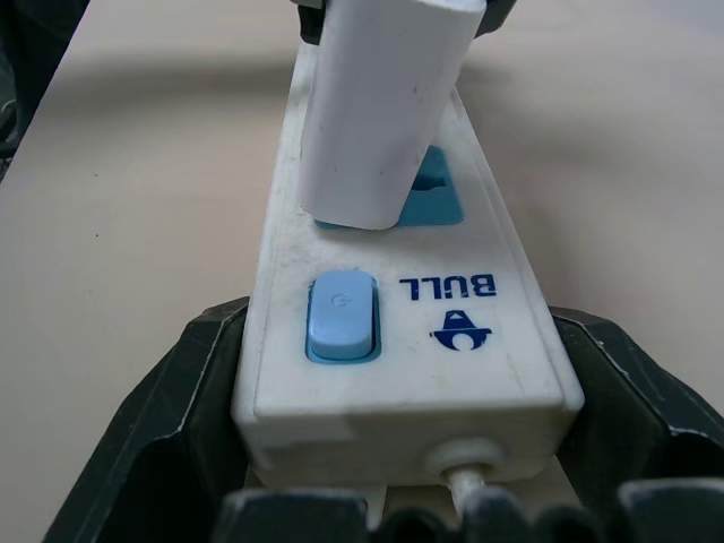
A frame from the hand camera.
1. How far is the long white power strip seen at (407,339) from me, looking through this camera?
74 millimetres
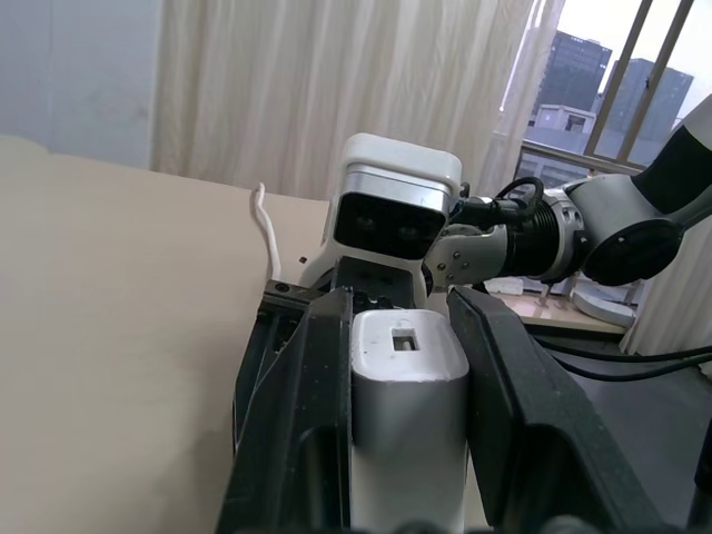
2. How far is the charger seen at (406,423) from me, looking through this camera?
78 millimetres
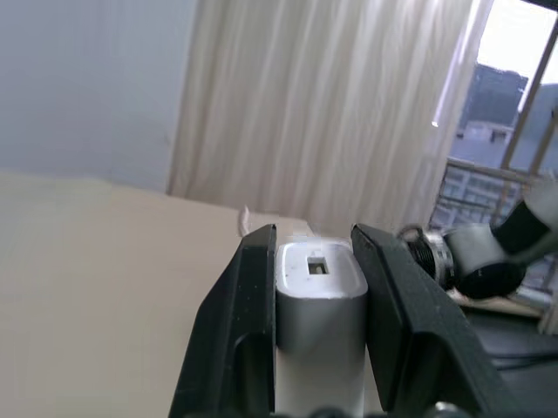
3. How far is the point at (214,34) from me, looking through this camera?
1233 millimetres
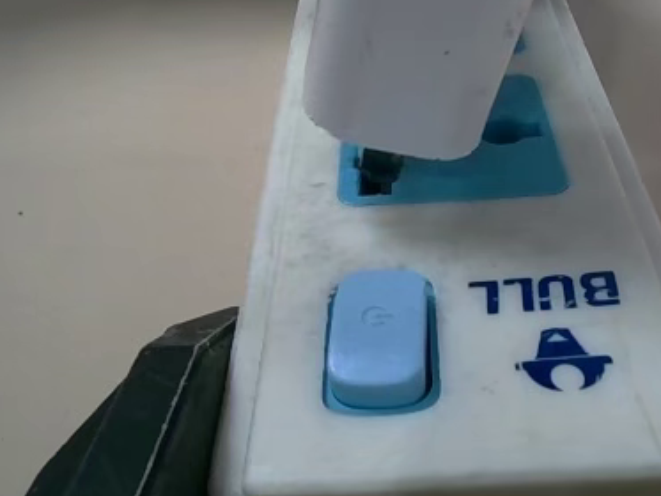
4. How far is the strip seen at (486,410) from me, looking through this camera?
70 millimetres
